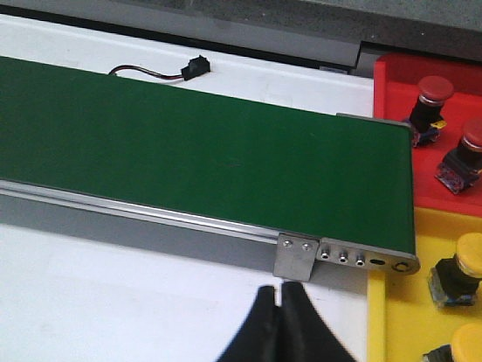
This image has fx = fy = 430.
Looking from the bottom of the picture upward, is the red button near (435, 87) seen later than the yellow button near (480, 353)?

yes

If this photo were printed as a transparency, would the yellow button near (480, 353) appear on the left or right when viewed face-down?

left

